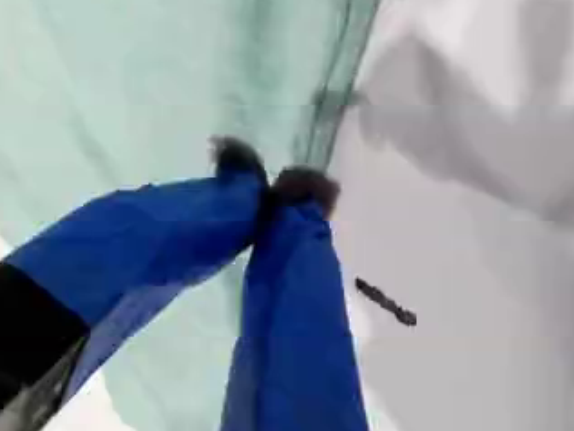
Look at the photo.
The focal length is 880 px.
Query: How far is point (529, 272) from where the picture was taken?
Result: It's about 17.5 centimeters away.
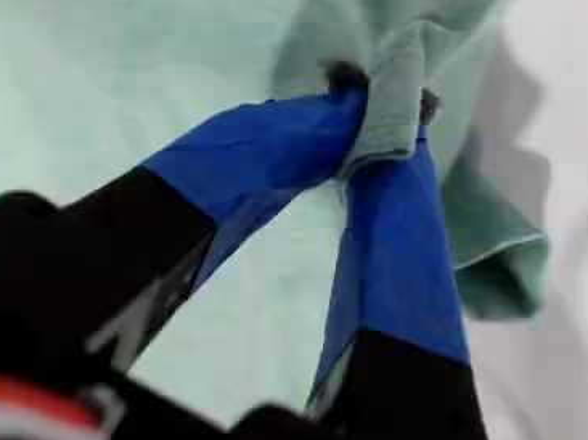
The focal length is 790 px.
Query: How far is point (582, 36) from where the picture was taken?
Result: It's about 24.9 centimeters away.
